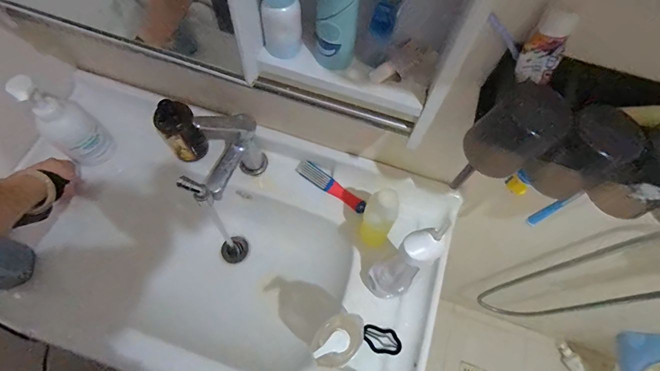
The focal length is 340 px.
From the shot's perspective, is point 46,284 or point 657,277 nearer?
point 46,284

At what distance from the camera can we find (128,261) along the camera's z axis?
66.9cm

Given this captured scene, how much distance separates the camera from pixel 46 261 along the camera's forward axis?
602mm

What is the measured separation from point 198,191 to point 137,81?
387mm

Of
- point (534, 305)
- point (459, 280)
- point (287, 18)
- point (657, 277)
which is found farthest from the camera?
point (459, 280)

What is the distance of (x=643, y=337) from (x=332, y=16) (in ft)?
4.203

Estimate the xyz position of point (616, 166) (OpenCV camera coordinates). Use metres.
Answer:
(0.281, -0.019, 0.337)

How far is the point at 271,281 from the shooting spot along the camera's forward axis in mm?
703

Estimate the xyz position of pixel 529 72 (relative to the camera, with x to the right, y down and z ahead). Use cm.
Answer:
(20.6, -11.7, 35.4)

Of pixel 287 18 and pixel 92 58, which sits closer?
pixel 287 18

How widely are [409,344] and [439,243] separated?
24.3cm

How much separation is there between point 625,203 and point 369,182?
38.1 centimetres

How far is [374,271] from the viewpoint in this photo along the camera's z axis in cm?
58.4

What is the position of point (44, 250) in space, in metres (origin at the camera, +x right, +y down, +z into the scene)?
(-0.500, 0.114, 0.601)

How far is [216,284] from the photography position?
2.321 feet

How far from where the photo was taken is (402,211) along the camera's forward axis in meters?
0.644

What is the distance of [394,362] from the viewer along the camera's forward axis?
559mm

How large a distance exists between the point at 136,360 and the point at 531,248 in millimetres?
809

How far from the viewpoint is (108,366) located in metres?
0.536

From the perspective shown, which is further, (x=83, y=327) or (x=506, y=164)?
(x=83, y=327)

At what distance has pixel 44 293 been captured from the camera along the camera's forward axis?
597 millimetres

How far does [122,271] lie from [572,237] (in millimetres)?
906

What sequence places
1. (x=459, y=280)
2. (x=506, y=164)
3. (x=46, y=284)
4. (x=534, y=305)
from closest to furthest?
(x=506, y=164) → (x=46, y=284) → (x=534, y=305) → (x=459, y=280)
